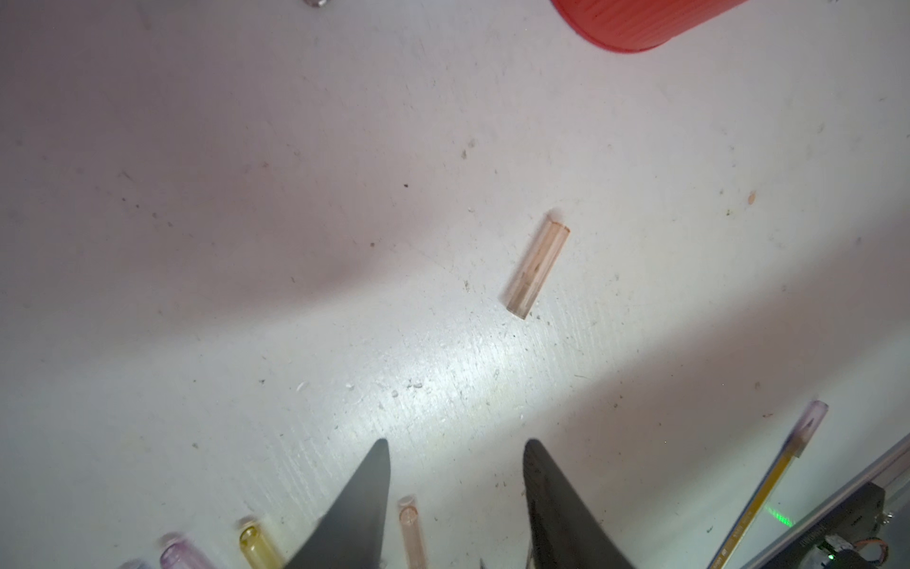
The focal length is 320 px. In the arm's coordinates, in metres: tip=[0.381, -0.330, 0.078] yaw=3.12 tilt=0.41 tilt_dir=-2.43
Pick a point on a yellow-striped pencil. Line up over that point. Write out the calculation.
Yellow-striped pencil: at (770, 487)
Spot straight below the gripper: (417, 366)
Gap right in the image ≈ 0.305 m
Gap up in the image ≈ -0.151 m
Image right, in the arm's axes = (cos(yaw), sin(yaw)) = (cos(3.12), sin(3.12)) = (-1.000, 0.022)
Image up, in the arm's axes = (-sin(yaw), cos(yaw)) = (-0.022, -1.000)
Move = gap right × image right + gap up × image up = 0.305 × (-1.000, 0.022) + (-0.151) × (-0.022, -1.000) = (-0.302, 0.158) m
Target = tip + move = (0.381, -0.330) + (-0.302, 0.158) = (0.079, -0.172) m
Distance to move = √((-0.302)² + 0.158²) = 0.341 m
Already lined up (within 0.02 m)? 0.341 ≥ 0.02, so no
